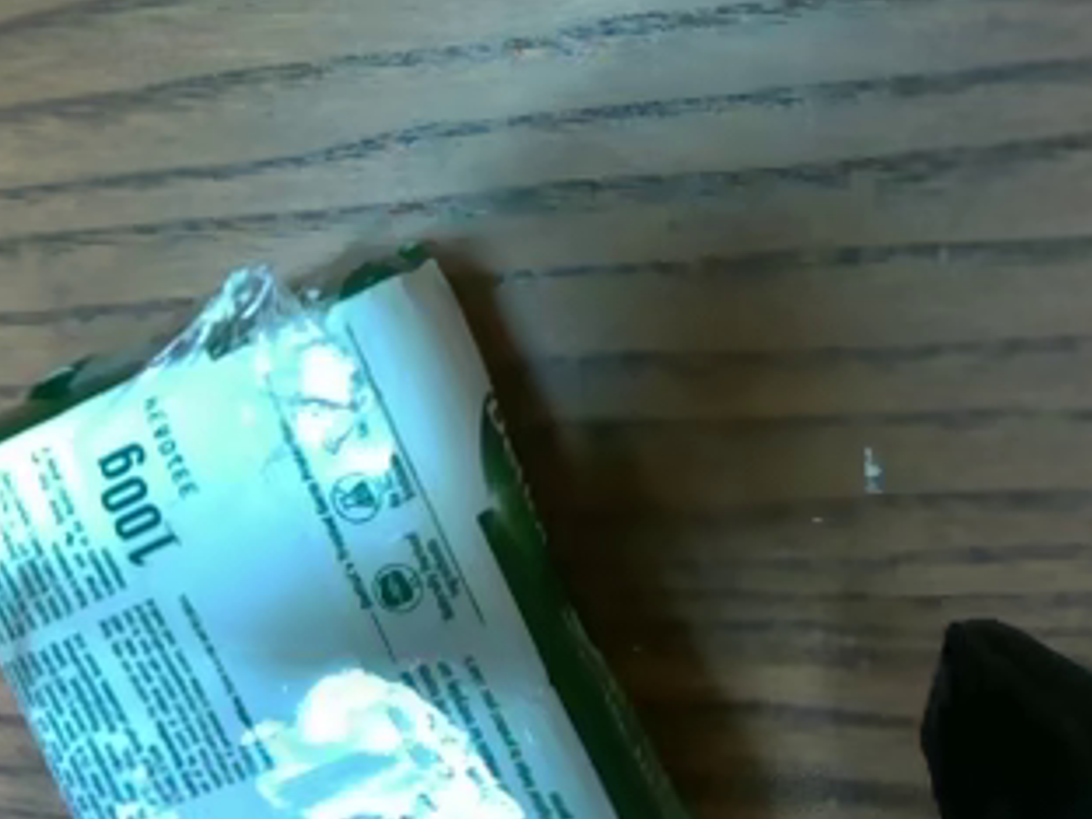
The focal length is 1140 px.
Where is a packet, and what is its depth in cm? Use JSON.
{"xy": [239, 537], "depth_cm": 10.4}
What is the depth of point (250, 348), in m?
0.104
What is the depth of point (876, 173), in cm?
12.2
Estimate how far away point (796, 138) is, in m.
0.124
